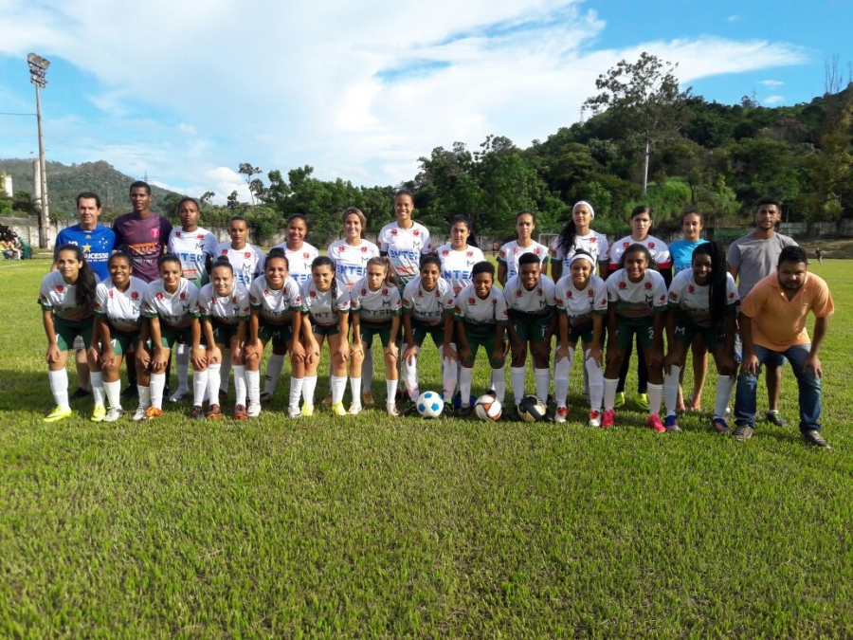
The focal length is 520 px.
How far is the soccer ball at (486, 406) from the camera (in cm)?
484.0
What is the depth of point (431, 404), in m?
4.910
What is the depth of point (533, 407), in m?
4.832
